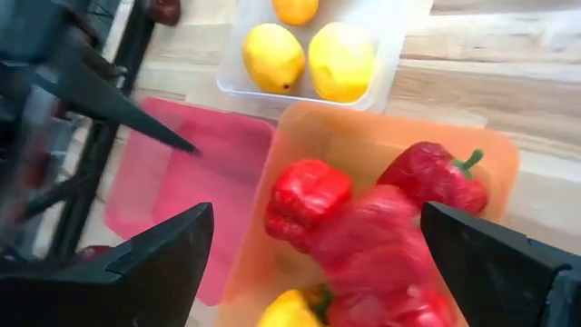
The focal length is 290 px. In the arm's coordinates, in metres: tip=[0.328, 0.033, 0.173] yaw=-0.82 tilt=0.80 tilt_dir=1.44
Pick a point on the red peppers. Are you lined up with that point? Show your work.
Red peppers: at (377, 240)
Where the gripper would land if it went straight down: (394, 222)
Error right in the picture: about -0.011 m
Error up in the picture: about -0.010 m
Picture right, in the arm's axes = (cos(yaw), sin(yaw)) = (cos(-0.82), sin(-0.82)) = (0.682, -0.731)
Picture up, in the arm's axes = (-sin(yaw), cos(yaw)) = (0.731, 0.682)
Move = error right * picture right + error up * picture up = -0.011 * (0.682, -0.731) + (-0.010) * (0.731, 0.682) = (-0.015, 0.001) m
New position = tip + move = (0.328, 0.033) + (-0.015, 0.001) = (0.313, 0.034) m
Length of the move = sqrt((-0.015)^2 + 0.001^2) = 0.015 m
Lined up (within 0.02 m)? 0.015 < 0.02, so yes
